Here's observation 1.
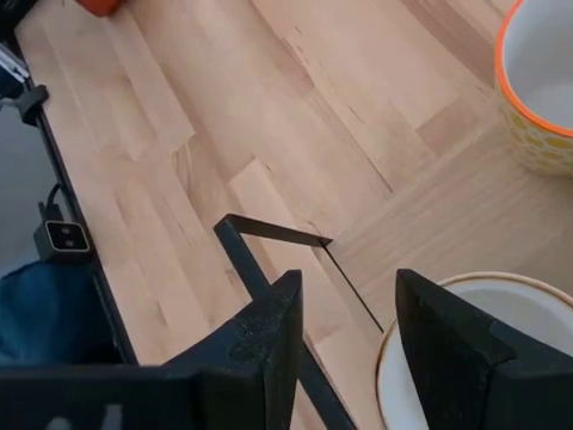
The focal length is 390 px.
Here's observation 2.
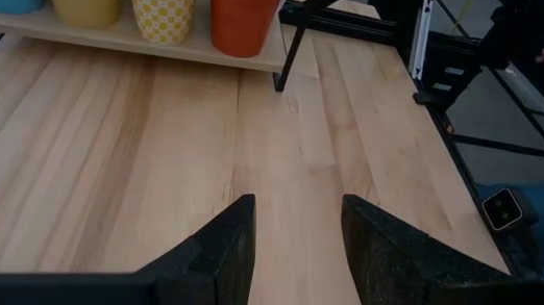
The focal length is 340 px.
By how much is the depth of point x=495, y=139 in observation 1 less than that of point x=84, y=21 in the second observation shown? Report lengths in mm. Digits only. 179
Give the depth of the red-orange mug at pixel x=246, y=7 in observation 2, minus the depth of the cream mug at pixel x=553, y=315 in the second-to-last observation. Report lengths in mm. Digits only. 279
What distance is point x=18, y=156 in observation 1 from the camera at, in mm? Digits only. 1985
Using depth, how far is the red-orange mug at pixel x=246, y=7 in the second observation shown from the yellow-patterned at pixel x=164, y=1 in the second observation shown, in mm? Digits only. 100
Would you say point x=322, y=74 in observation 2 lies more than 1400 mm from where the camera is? no
